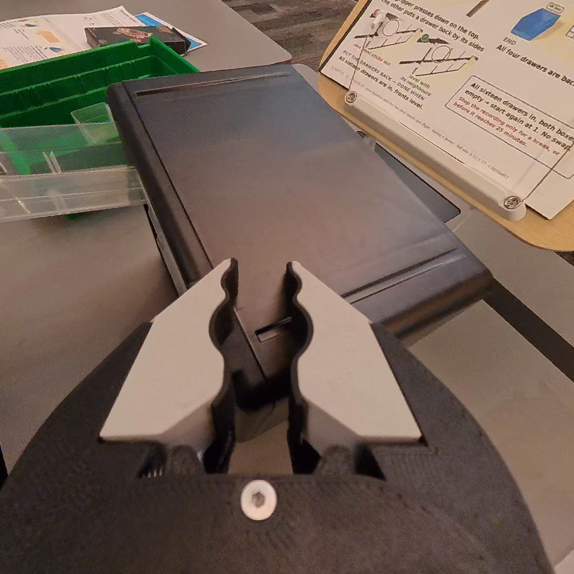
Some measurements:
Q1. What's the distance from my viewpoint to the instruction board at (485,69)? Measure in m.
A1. Somewhere near 0.304 meters.

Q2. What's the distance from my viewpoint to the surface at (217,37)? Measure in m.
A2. Somewhere near 0.738 meters.

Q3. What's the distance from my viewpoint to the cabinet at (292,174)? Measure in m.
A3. Somewhere near 0.199 meters.

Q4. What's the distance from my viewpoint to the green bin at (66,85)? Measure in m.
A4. Somewhere near 0.451 meters.

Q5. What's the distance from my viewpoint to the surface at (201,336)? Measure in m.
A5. Somewhere near 0.086 meters.

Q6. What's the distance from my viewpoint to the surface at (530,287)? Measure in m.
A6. Somewhere near 0.478 meters.

